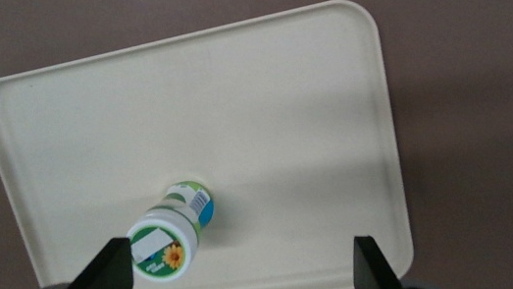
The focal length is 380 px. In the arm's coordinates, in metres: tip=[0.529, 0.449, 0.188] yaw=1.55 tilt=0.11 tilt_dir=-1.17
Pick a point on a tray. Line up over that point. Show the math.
Tray: pixel (265, 109)
Spot straight below the gripper: (280, 131)
Error right in the picture ~ -0.013 m
Error up in the picture ~ 0.020 m
Picture right, in the arm's axes = (cos(yaw), sin(yaw)) = (cos(1.55), sin(1.55)) = (0.021, 1.000)
Picture up, in the arm's axes = (-sin(yaw), cos(yaw)) = (-1.000, 0.021)
Move = error right * picture right + error up * picture up = -0.013 * (0.021, 1.000) + 0.020 * (-1.000, 0.021) = (-0.020, -0.013) m
Target = tip + move = (0.529, 0.449) + (-0.020, -0.013) = (0.509, 0.436) m
Distance to move = sqrt((-0.020)**2 + (-0.013)**2) = 0.024 m
Already lined up (within 0.02 m)? 0.024 >= 0.02, so no
